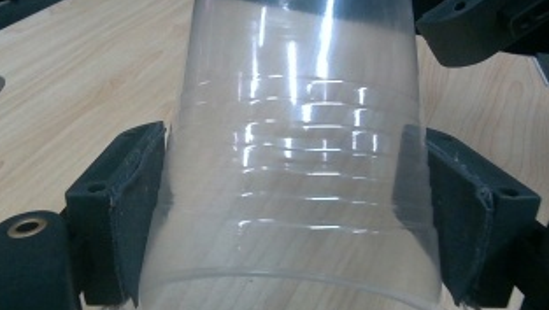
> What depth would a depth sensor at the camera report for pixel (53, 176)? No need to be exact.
23 centimeters
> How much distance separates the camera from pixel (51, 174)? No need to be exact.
24 centimeters
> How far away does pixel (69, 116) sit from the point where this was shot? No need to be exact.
28 centimeters
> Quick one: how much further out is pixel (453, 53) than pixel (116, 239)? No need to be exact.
5 centimeters
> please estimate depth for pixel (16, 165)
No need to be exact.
24 centimeters
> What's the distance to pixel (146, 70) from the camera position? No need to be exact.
32 centimeters
